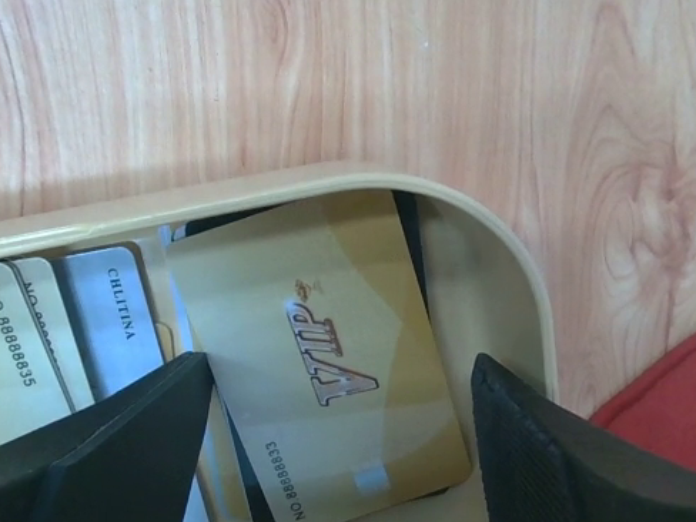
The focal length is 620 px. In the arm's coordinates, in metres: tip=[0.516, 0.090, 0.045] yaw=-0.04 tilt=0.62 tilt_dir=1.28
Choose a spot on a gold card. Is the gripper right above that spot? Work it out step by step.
Gold card: at (294, 280)
Where the gripper would land: (332, 364)
Error right in the picture ~ -0.009 m
Error up in the picture ~ 0.022 m
Picture right, in the arm's axes = (cos(yaw), sin(yaw)) = (cos(-0.04), sin(-0.04)) = (0.999, -0.040)
Picture up, in the arm's axes = (-sin(yaw), cos(yaw)) = (0.040, 0.999)
Move = error right * picture right + error up * picture up = -0.009 * (0.999, -0.040) + 0.022 * (0.040, 0.999) = (-0.008, 0.022) m
New position = tip + move = (0.516, 0.090) + (-0.008, 0.022) = (0.508, 0.112) m
Length of the move = sqrt((-0.008)**2 + 0.022**2) = 0.023 m
Lined up (within 0.02 m)? 0.023 >= 0.02, so no
